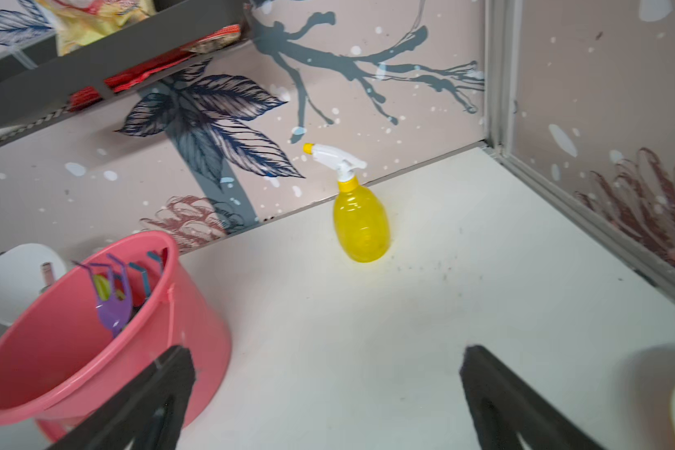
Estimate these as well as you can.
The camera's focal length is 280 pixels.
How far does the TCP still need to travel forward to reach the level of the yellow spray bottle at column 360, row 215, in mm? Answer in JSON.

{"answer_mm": 296}

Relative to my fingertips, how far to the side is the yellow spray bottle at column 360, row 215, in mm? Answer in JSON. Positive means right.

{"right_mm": 46}

